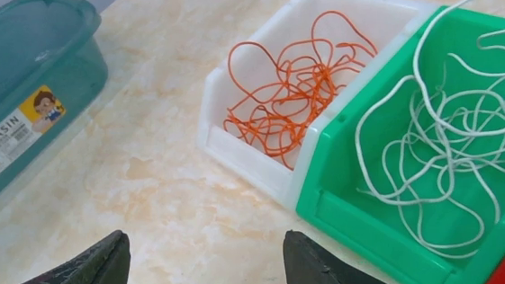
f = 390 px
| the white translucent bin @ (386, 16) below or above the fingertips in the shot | above |
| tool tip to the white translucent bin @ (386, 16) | 26 centimetres |
